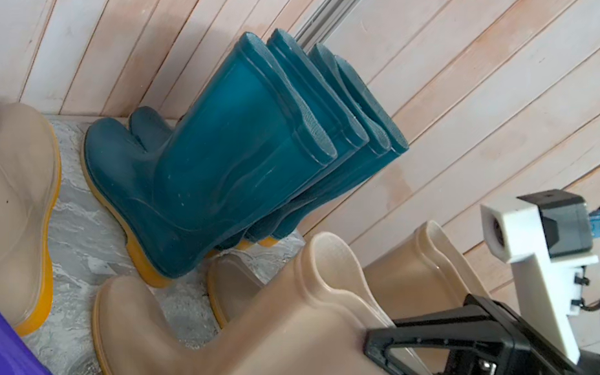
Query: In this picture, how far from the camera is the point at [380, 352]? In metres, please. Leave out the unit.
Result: 0.288
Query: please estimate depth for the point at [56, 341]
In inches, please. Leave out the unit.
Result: 15.2
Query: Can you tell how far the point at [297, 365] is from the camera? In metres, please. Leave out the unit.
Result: 0.305
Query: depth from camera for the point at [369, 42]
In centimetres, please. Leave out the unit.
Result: 79.6
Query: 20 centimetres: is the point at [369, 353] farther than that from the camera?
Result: Yes
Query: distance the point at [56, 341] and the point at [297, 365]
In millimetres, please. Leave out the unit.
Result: 245
